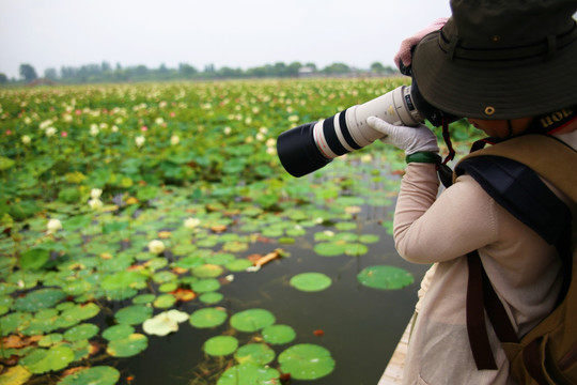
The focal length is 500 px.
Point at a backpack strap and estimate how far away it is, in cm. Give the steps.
Position in the image: (524, 209)
Opposite edges: (483, 367), (534, 136)
Size in the image = √((534 − 483)² + (367 − 136)²) = 237 px
Real size ≈ 30.0 cm
Distance = focal length × real size ÷ size in the image = 500 × 30.0 ÷ 237 = 63.3 cm
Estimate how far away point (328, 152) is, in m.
0.924
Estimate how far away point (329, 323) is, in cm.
156.6
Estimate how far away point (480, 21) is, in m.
0.607
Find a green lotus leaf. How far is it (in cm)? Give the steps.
Position in the image: (307, 362)
Opposite edges: (279, 360), (333, 363)
Size in the image = √((333 − 279)² + (363 − 360)²) = 54 px
Real size ≈ 14.9 cm
Distance = focal length × real size ÷ size in the image = 500 × 14.9 ÷ 54 = 138.0 cm
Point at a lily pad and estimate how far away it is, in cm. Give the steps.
Position in the image: (385, 277)
Opposite edges: (357, 276), (412, 278)
Size in the image = √((412 − 357)² + (278 − 276)²) = 55 px
Real size ≈ 19.7 cm
Distance = focal length × real size ÷ size in the image = 500 × 19.7 ÷ 55 = 179.1 cm
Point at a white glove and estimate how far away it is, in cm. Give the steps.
Position in the image: (406, 136)
Opposite edges: (367, 122), (438, 147)
Size in the image = √((438 − 367)² + (147 − 122)²) = 75 px
Real size ≈ 11.9 cm
Distance = focal length × real size ÷ size in the image = 500 × 11.9 ÷ 75 = 79.3 cm
